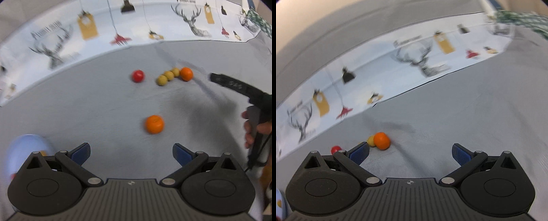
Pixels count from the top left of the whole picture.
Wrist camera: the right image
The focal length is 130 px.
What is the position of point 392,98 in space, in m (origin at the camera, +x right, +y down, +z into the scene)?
(-0.060, -0.047, 0.399)

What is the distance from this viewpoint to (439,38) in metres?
0.500

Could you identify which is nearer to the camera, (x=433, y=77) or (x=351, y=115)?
(x=351, y=115)

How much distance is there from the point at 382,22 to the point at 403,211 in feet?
1.918

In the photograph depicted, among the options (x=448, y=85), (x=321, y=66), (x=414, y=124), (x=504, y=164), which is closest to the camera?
(x=504, y=164)

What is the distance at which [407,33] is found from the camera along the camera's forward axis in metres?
0.468

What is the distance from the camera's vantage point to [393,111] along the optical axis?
0.342 meters

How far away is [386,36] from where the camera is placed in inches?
17.66

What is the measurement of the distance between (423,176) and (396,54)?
457 millimetres

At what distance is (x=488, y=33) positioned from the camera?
1.769 ft

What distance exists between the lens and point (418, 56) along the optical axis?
1.628ft

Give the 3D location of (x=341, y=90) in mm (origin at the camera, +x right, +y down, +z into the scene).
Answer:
(-285, -94, 463)

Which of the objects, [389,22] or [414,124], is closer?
[414,124]

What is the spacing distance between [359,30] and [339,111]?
34.2 cm

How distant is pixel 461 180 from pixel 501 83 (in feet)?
1.201

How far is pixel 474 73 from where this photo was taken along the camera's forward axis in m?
0.392

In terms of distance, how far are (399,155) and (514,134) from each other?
0.221m

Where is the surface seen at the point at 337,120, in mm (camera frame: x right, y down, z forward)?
(-264, 24, 405)

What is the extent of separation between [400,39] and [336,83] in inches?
12.72

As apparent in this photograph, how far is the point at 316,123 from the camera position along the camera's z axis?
43.5 cm

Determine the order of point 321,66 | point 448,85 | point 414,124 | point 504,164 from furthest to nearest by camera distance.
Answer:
point 321,66 > point 448,85 > point 414,124 > point 504,164

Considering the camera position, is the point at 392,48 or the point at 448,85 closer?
the point at 448,85

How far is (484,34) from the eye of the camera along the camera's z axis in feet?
1.751
